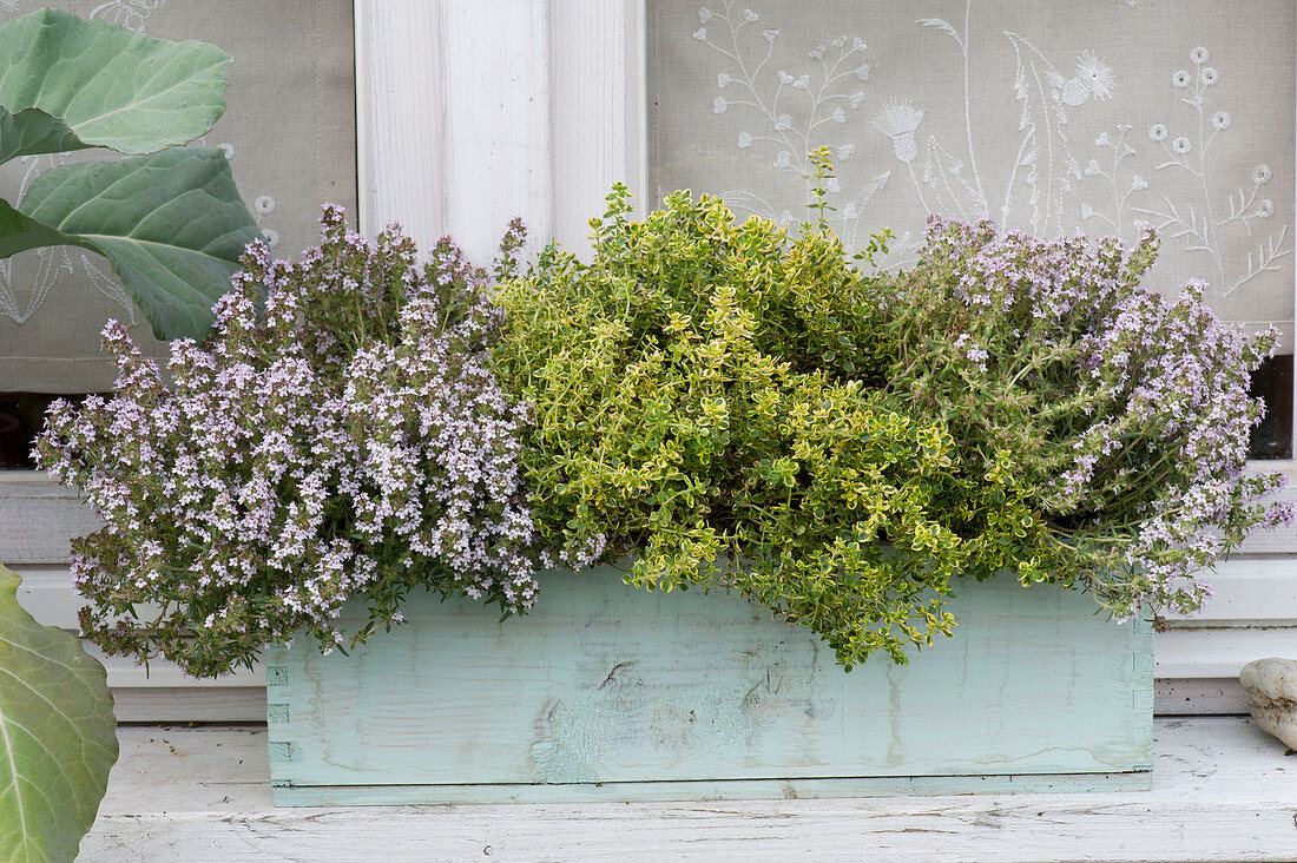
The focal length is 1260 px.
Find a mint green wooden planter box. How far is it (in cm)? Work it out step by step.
Location: (708, 706)
Endpoints: (272, 712), (1149, 693)
Span in pixels = √((1149 - 272)² + (712 - 693)²) = 877 px
Physical span ≈ 49.0 cm
Distance = focal length × physical span / span in pixels = 1260 × 49.0 / 877 = 70.4 cm
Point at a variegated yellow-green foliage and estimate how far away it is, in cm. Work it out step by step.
Location: (737, 423)
Endpoints: (542, 259), (950, 621)
Span in pixels = √((950 - 542)² + (621 - 259)²) = 545 px
Physical span ≈ 29.1 cm
Distance = focal length × physical span / span in pixels = 1260 × 29.1 / 545 = 67.3 cm
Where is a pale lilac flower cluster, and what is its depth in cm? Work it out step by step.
Location: (302, 460)
Endpoints: (77, 580), (496, 327)
Span in pixels = √((496 - 77)² + (580 - 327)²) = 489 px
Physical span ≈ 26.2 cm
Distance = focal length × physical span / span in pixels = 1260 × 26.2 / 489 = 67.5 cm
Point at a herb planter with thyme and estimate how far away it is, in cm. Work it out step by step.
Location: (696, 499)
Endpoints: (87, 544), (1276, 507)
Span in pixels = √((1276 - 87)² + (544 - 507)²) = 1190 px
Physical span ≈ 65.6 cm
Distance = focal length × physical span / span in pixels = 1260 × 65.6 / 1190 = 69.5 cm
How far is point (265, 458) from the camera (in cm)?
65.7
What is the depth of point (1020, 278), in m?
0.701
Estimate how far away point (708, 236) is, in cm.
72.1
